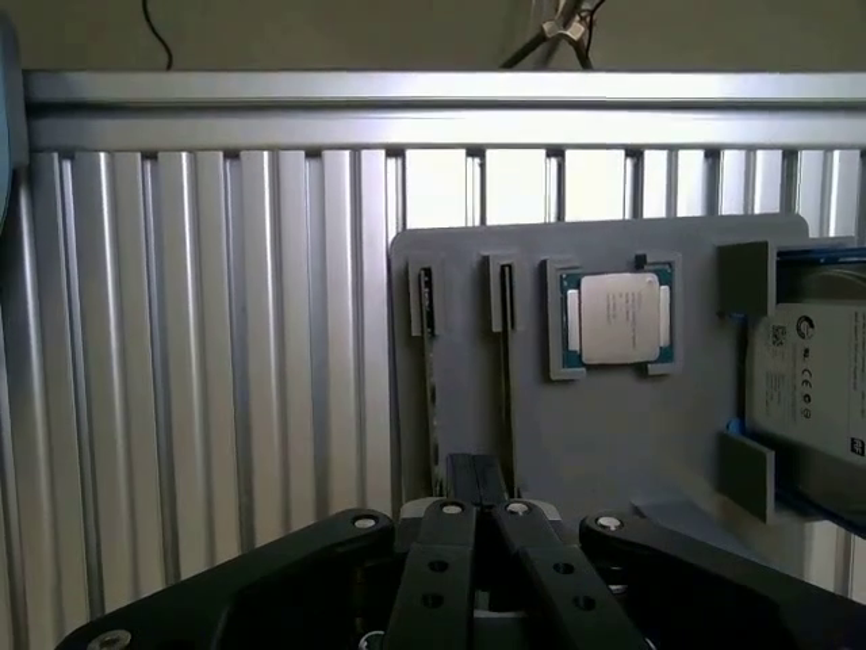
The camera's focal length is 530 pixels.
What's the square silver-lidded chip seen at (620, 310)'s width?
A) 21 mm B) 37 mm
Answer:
B
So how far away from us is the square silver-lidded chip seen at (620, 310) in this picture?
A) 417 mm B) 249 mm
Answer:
B
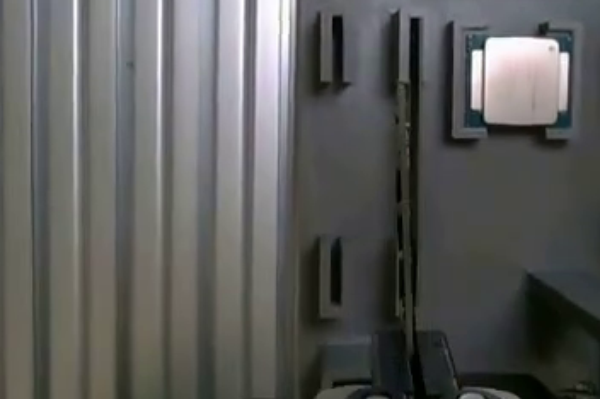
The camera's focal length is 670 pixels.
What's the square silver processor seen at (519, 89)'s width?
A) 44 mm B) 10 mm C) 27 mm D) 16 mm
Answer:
A
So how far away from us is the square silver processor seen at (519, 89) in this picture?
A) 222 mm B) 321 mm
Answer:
B
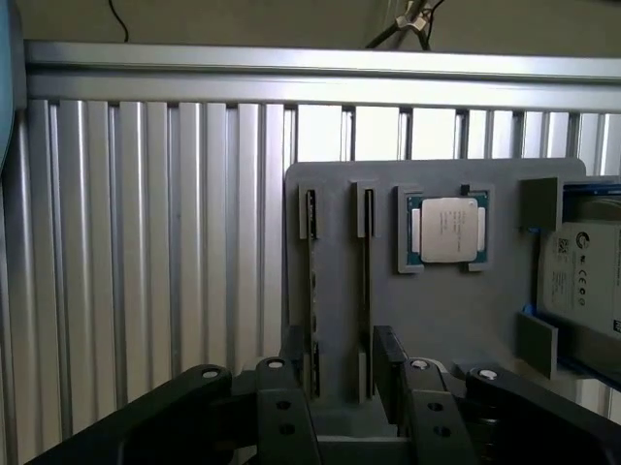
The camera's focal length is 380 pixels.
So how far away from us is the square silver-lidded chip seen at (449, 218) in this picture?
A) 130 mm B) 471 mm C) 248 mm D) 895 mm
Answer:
C
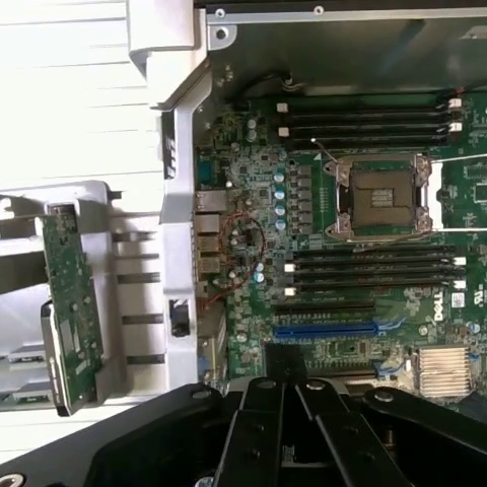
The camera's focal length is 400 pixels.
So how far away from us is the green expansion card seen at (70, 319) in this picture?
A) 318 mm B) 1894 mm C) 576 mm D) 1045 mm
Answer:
A
